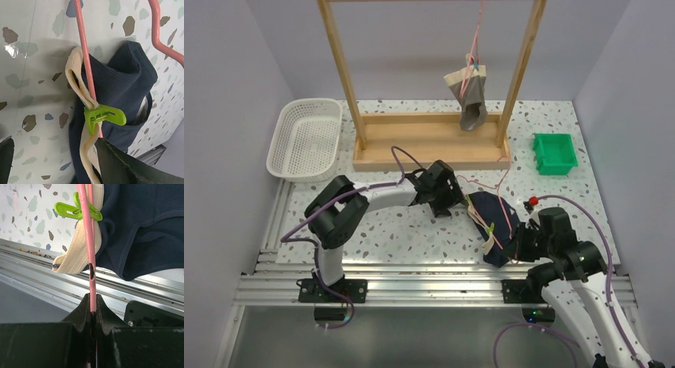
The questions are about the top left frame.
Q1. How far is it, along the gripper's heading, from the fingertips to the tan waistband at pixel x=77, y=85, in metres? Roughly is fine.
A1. 0.02

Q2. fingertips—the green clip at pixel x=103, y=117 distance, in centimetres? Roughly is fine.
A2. 4

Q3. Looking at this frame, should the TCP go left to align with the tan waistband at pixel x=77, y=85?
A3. no

